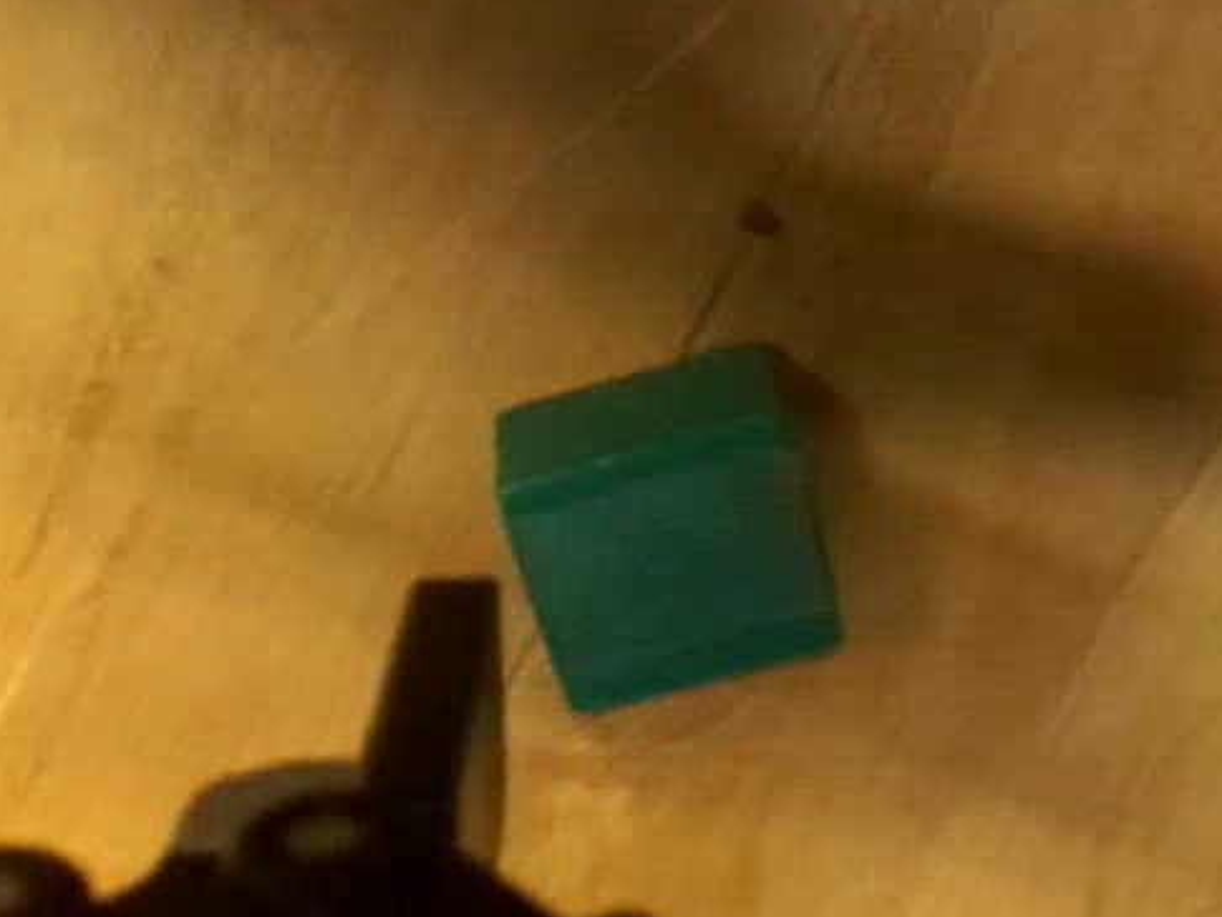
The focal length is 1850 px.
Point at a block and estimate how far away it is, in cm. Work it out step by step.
Pixel: (668, 532)
Edge pixels: (641, 370), (725, 681)
Apparent size = √((725 − 641)² + (681 − 370)²) = 322 px
Physical size ≈ 4.7 cm
Depth = focal length × physical size ÷ apparent size = 1850 × 4.7 ÷ 322 = 27.0 cm
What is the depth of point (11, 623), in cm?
28.9
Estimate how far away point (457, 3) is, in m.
0.256
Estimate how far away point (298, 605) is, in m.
0.291
